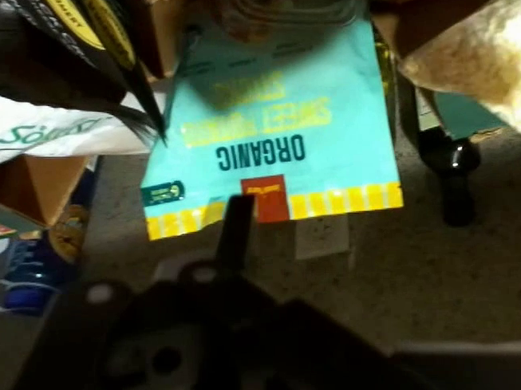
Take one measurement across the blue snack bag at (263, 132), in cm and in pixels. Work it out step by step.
Physical span ≈ 15.7 cm
Edge pixels: (251, 41), (275, 221)
Span in pixels = √((275 − 251)² + (221 − 41)²) = 182 px
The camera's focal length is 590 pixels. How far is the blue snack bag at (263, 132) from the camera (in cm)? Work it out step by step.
Depth = focal length × physical span / span in pixels = 590 × 15.7 / 182 = 50.9 cm
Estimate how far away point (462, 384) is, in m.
0.09
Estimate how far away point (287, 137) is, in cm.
49.4
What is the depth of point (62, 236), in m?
0.86
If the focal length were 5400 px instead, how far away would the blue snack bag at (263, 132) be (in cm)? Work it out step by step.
Depth = focal length × physical span / span in pixels = 5400 × 15.7 / 182 = 465.8 cm
